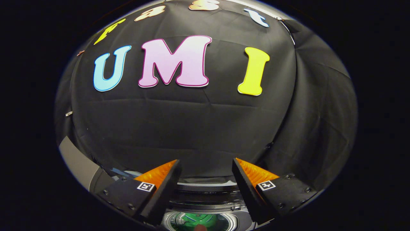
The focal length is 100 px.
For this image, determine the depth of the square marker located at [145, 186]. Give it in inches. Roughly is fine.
Depth: 2 in.
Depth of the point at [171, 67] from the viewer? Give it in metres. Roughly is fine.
Looks like 0.41 m.
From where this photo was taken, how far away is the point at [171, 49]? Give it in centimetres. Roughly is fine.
About 36 cm from the camera.
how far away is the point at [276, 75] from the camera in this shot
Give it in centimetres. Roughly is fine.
It's roughly 45 cm from the lens.
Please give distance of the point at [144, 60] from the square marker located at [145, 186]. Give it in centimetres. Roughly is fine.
57 cm or so.
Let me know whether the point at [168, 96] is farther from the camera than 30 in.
no
